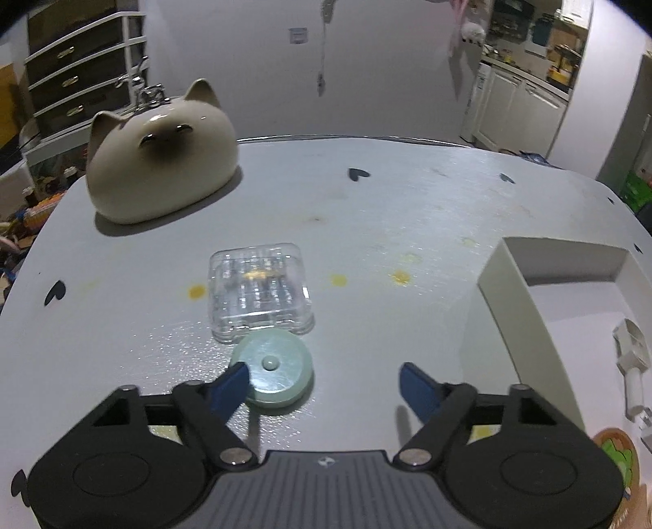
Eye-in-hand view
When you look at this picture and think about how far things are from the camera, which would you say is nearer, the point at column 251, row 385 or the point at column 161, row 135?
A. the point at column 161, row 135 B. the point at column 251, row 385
B
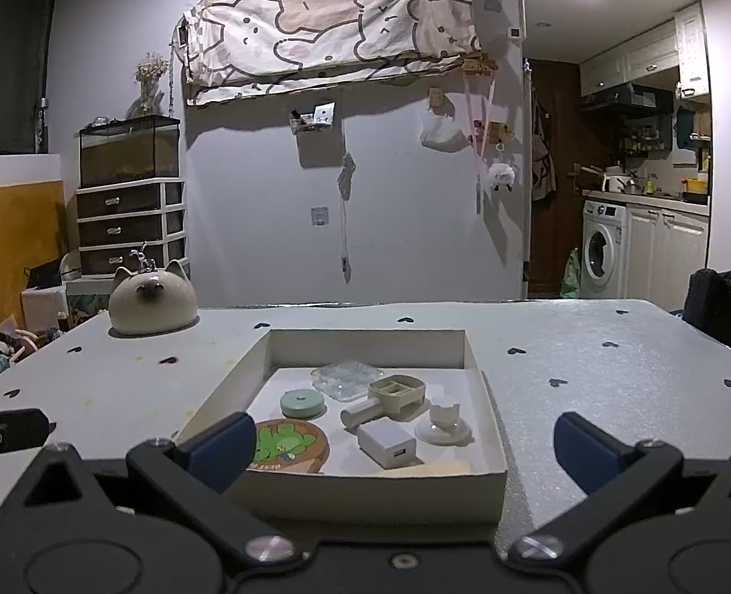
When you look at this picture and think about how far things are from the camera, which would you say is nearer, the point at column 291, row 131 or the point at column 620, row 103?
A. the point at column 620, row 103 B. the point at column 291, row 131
B
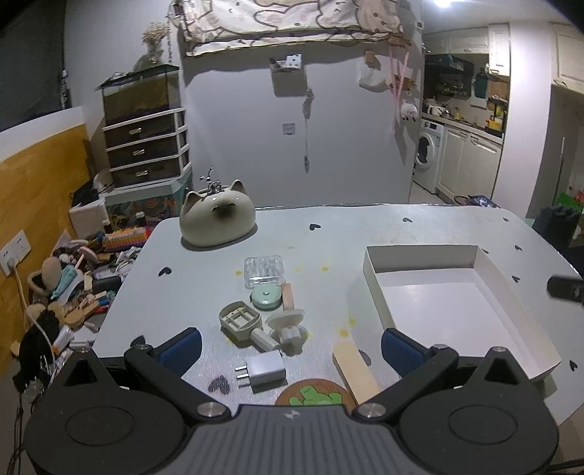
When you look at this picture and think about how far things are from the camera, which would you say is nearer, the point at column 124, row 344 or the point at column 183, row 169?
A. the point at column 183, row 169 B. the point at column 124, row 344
B
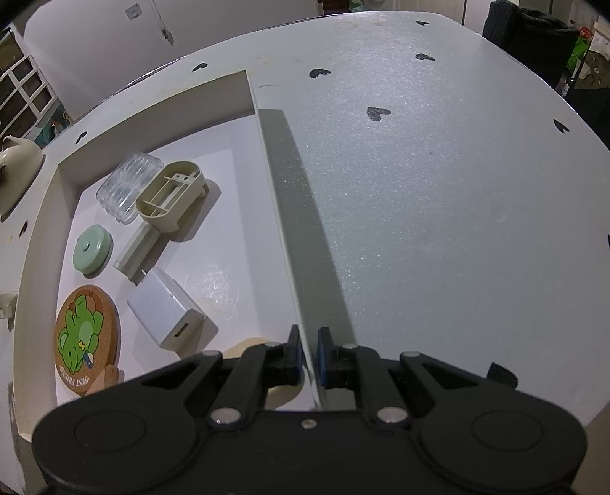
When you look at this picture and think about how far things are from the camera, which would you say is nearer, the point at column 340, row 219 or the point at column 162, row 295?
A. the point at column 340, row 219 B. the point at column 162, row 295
B
